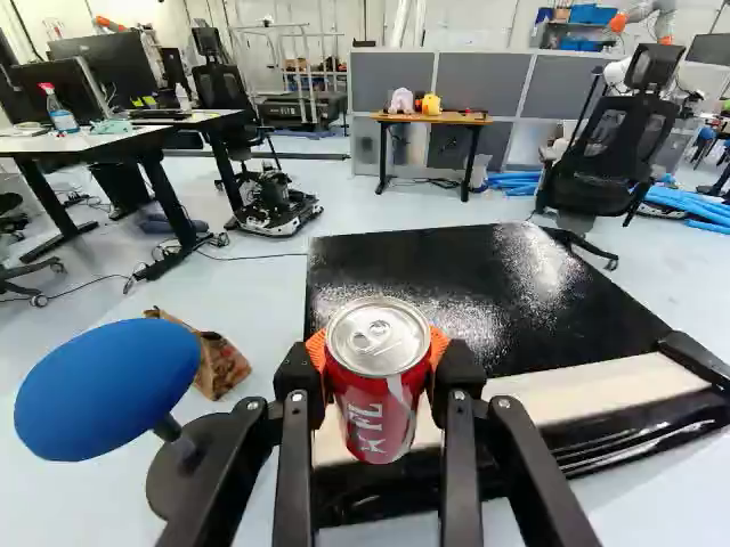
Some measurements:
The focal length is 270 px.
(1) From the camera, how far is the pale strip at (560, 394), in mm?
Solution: about 270 millimeters
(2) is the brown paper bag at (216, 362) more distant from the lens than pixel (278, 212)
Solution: no
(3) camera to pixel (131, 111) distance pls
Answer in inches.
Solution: about 63 inches
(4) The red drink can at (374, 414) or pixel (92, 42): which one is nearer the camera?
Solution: the red drink can at (374, 414)
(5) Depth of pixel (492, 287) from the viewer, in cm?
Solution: about 41 centimeters
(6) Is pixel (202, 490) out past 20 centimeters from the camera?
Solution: no
